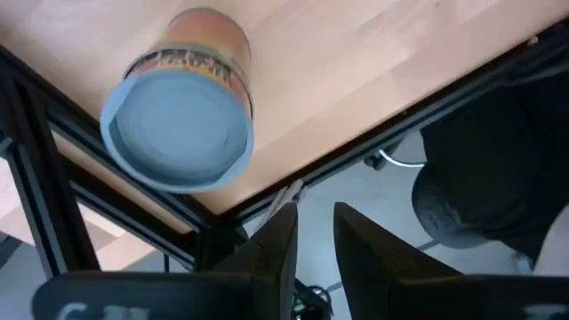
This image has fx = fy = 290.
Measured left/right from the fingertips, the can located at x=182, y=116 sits 6 centimetres to the left.
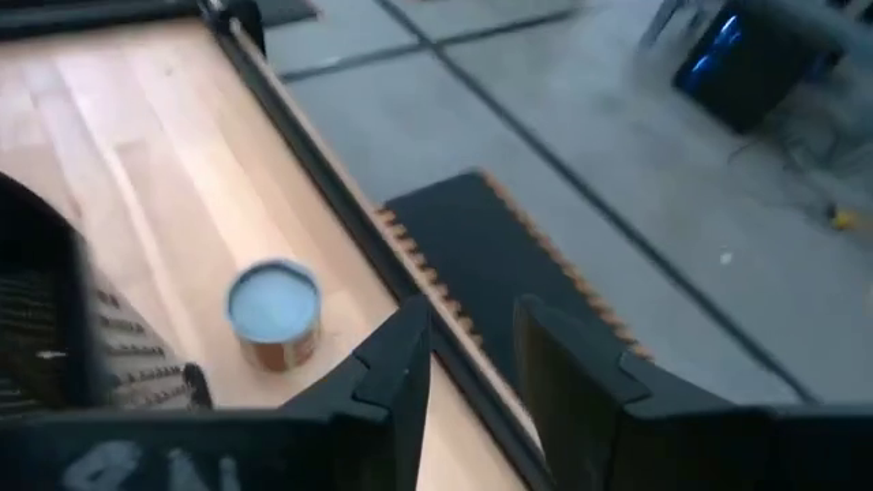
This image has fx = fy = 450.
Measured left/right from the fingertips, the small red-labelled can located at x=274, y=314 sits 12 centimetres to the left.
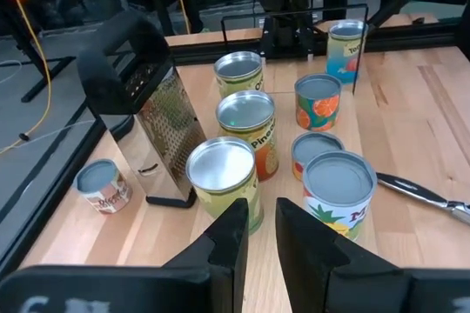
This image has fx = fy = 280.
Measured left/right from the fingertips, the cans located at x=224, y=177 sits 2 centimetres to the left.
